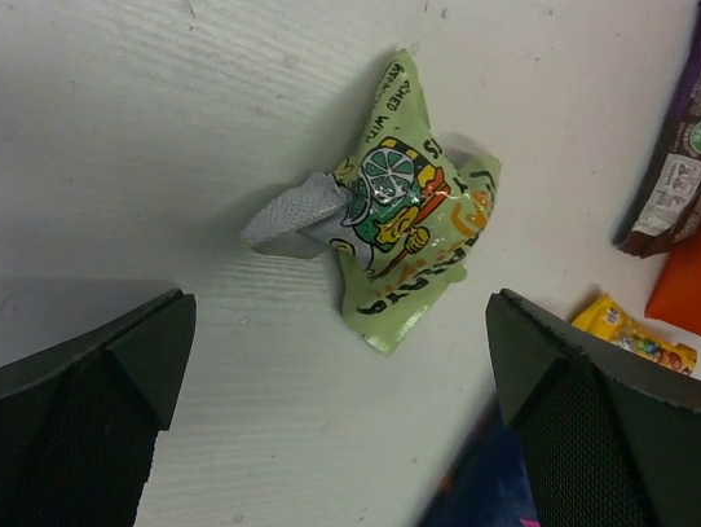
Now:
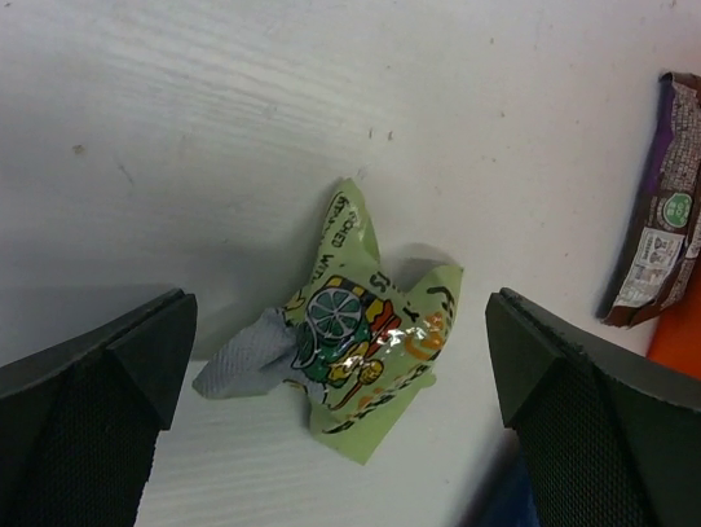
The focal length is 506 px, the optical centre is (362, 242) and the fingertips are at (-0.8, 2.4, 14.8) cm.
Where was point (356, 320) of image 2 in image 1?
[409, 182]
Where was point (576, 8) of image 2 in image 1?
out of view
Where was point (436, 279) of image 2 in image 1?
[479, 164]
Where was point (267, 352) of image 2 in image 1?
[316, 210]
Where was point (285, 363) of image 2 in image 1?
[333, 222]
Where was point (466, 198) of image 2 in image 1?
[508, 93]
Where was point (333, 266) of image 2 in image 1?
[387, 127]
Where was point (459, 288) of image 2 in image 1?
[498, 180]
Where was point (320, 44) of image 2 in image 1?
out of view
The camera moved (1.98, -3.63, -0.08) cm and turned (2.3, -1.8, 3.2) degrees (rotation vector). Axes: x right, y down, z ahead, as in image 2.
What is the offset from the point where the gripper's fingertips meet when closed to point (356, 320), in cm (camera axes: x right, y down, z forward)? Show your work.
Same point in image 1: (409, 182)
Lens distortion: small
Corrected for the turn = (409, 182) rotated by (-2.3, 1.8, -3.2) degrees = (422, 199)
Disparity in y = 199 − 320 = -121 px
Pixels from centre = 199 − 242 = -43 px
Depth = (focal length × move down − pixels from centre × move ahead) ÷ disparity = (506 × (-3.63) − (-43) × (-0.08)) ÷ (-121) = (-1836.78 − 3.44) ÷ (-121) = -1840.22 ÷ (-121) = 15.2 cm
Right of the camera = (x − centre x) × depth ÷ focal length = (356 − 362) × 15.2 ÷ 506 = -0.2 cm
Down from the camera = (y − centre y) × depth ÷ focal length = (320 − 242) × 15.2 ÷ 506 = 2.3 cm
From the fingertips = (right, down, depth) − fingertips = (-0.2, 2.3, 15.2) − (-0.8, 2.4, 14.8) = (0.6, -0.1, 0.4) cm
Between the fingers? yes
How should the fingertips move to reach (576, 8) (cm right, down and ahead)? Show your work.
Same point in image 1: out of view, so can't triangulate
Estimated depth ≈ 20.4 cm
Right of the camera = (x − centre x) × depth ÷ focal length = (576 − 362) × 20.4 ÷ 506 = 8.6 cm
Down from the camera = (y − centre y) × depth ÷ focal length = (8 − 242) × 20.4 ÷ 506 = -9.4 cm
From the fingertips = (right, down, depth) − fingertips = (8.6, -9.4, 20.4) − (-0.8, 2.4, 14.8) = (9.4, -11.8, 5.6) cm
Between the fingers? no
